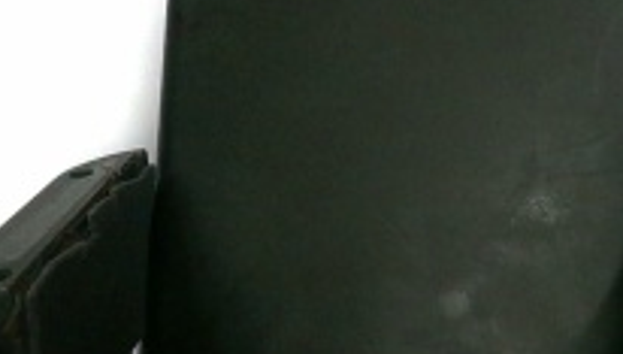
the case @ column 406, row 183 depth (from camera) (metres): 0.09
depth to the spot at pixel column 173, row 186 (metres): 0.10
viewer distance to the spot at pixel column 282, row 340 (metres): 0.09
